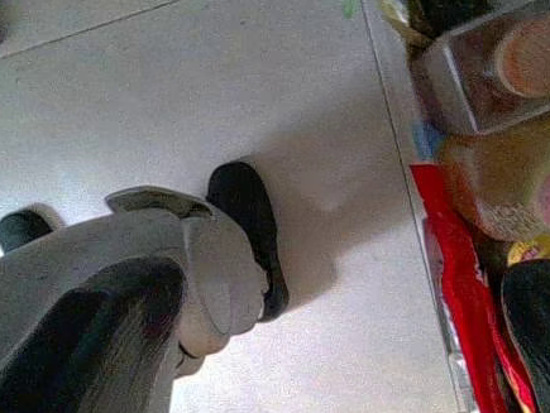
The tiled floor seen at (314, 182) lies at roughly 62.0 cm from the camera.
Between the spot at pixel (522, 28) and the spot at pixel (75, 65), the one lying at greater depth is the spot at pixel (75, 65).
Of the spot at pixel (242, 393) and the spot at pixel (343, 80), the more distant from the viewpoint is the spot at pixel (242, 393).
The estimated depth of the spot at pixel (535, 34) from the camera is 25.9 cm.
